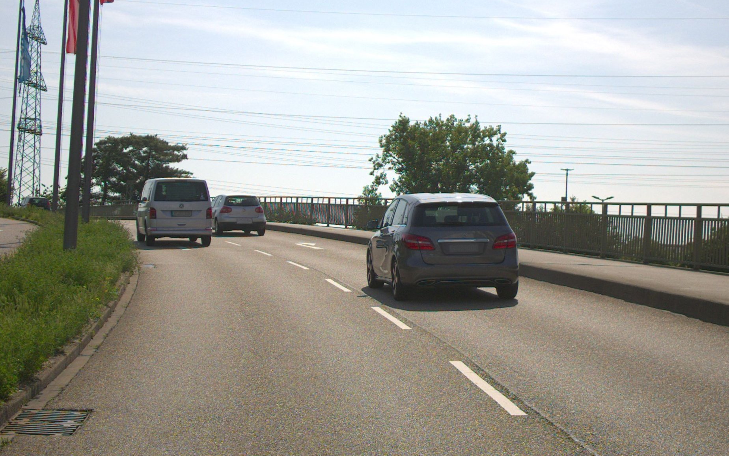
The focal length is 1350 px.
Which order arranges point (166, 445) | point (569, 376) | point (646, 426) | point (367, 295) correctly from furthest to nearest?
point (367, 295) → point (569, 376) → point (646, 426) → point (166, 445)

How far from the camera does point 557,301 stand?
63.3ft

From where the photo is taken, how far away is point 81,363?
41.2ft

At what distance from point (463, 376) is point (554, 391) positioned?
3.64 ft

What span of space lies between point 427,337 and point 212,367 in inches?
125

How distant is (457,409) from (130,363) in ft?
13.2

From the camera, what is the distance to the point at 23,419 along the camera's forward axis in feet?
31.3

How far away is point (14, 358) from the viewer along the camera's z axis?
9869 millimetres

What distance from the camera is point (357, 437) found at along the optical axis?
28.9 feet

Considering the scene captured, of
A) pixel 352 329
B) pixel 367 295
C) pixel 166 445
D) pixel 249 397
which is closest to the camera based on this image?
pixel 166 445

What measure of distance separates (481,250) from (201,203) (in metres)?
20.2

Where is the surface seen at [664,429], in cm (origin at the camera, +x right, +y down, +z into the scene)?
(200, 133, 904)

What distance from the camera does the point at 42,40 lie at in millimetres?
68123

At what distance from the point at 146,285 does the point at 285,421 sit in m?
13.7

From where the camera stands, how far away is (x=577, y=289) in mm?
21857

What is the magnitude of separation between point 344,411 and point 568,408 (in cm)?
164

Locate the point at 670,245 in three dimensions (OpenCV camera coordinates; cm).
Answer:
(597, 35, 2640)

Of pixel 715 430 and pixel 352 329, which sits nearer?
pixel 715 430

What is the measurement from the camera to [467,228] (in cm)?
1813

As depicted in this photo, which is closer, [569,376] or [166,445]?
[166,445]

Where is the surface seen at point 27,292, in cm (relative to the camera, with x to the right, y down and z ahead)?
(-373, 71, 1493)

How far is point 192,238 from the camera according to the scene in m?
37.6

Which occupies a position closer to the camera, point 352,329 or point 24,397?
point 24,397
